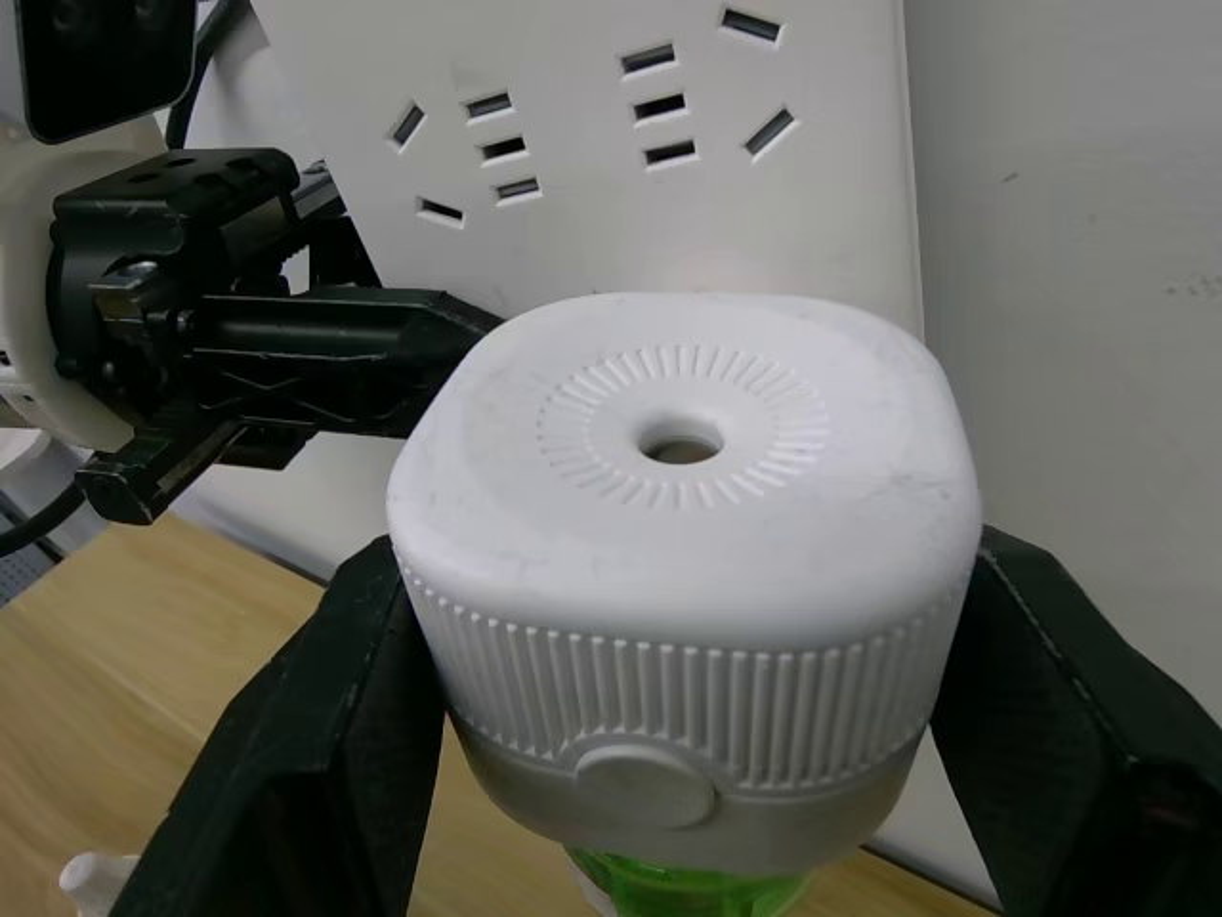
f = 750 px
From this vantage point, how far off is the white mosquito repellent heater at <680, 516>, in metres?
Around 0.066 m.

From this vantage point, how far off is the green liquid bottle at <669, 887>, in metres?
Around 0.087 m.

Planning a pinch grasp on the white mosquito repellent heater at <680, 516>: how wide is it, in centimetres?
Around 5.0 cm.

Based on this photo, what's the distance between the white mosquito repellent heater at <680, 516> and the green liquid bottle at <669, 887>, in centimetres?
Around 5.0 cm.

